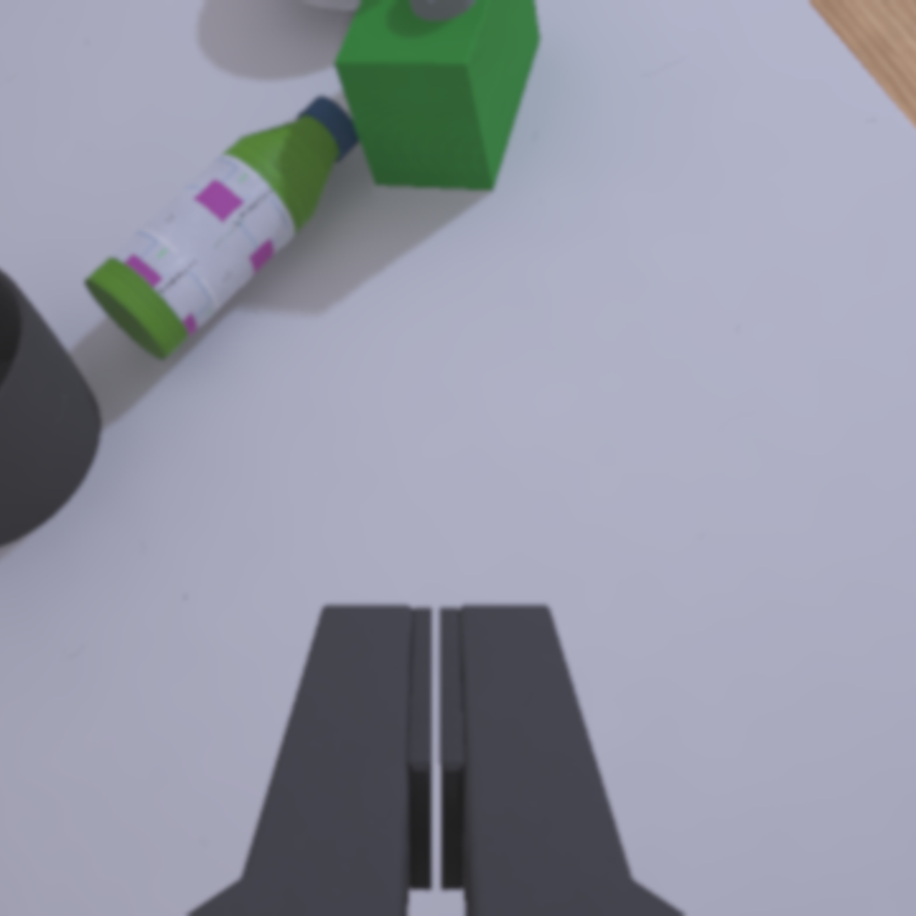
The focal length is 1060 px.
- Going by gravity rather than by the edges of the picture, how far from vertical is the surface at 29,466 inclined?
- around 3°
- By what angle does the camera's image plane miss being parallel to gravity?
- around 58°
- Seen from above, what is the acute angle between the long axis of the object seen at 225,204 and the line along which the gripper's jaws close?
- around 49°
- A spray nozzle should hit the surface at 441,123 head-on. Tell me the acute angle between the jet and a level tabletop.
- around 0°
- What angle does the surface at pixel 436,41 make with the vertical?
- around 90°
